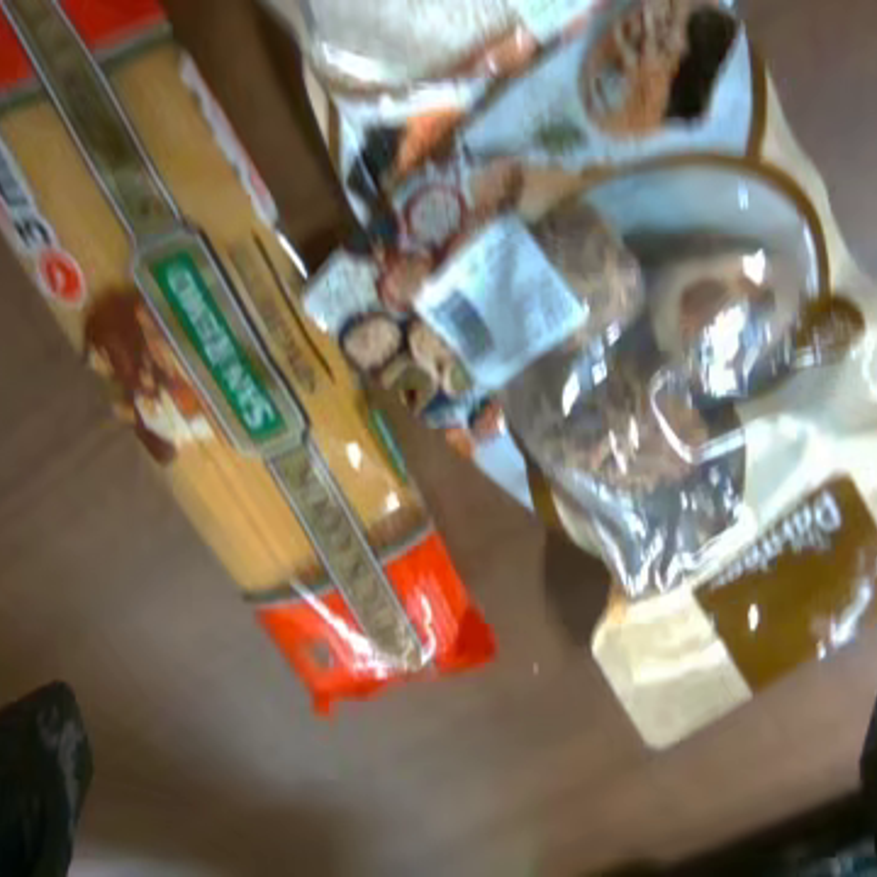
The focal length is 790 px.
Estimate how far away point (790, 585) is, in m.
0.290
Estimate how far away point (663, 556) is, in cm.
27.1
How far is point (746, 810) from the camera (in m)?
0.358
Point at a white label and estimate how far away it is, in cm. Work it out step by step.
Position in the image: (498, 303)
Edges: (459, 253), (537, 354)
Span in pixels = √((537 − 459)² + (354 − 253)²) = 128 px
True span ≈ 4.0 cm
Distance from the camera = focal length × true span ÷ span in pixels = 790 × 4.0 ÷ 128 = 24.7 cm
